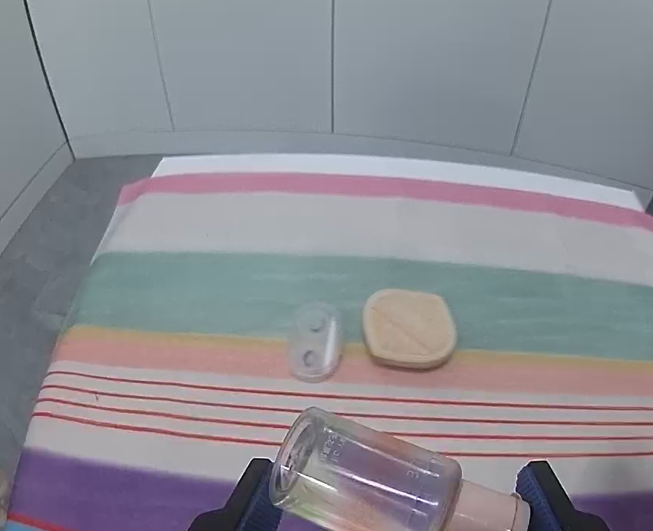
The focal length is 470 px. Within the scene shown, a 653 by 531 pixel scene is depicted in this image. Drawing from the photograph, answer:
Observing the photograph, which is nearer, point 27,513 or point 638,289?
point 27,513

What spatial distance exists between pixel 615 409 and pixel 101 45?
1.39 metres

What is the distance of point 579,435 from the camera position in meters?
0.27

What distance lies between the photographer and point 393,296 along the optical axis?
33.3cm

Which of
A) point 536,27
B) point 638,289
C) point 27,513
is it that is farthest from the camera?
point 536,27

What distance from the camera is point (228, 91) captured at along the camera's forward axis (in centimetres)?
117.4

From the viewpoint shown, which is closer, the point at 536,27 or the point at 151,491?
the point at 151,491

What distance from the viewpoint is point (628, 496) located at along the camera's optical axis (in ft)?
0.77

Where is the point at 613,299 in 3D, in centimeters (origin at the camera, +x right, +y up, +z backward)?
(24.3, -2.2, -34.8)

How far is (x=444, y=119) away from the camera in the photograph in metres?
1.12

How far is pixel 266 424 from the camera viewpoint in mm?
288

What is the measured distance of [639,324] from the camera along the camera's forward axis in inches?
12.94

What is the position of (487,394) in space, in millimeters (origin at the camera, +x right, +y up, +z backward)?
(107, -85, -294)

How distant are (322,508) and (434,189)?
0.39 m

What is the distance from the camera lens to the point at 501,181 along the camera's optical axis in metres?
0.46

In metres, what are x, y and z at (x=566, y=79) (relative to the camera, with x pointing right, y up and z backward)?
(0.536, 0.464, -0.946)

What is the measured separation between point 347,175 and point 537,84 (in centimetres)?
77.7

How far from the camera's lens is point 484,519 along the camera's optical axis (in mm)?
87

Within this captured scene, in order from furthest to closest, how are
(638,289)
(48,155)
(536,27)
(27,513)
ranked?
(48,155), (536,27), (638,289), (27,513)

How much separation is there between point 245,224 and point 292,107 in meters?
0.85

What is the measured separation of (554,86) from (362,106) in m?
0.47

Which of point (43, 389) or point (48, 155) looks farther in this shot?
point (48, 155)

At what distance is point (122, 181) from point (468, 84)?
0.97 m
